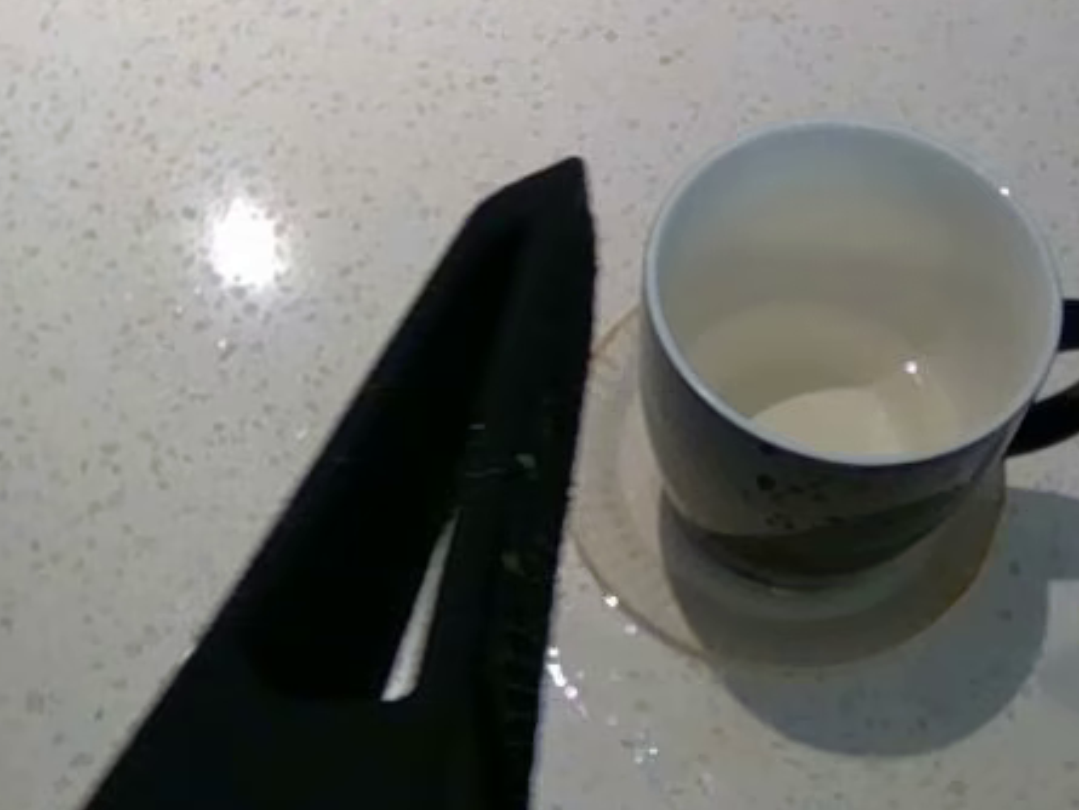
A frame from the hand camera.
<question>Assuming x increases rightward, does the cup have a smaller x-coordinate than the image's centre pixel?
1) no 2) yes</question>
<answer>1) no</answer>
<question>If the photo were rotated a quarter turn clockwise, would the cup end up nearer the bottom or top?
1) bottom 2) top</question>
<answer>1) bottom</answer>
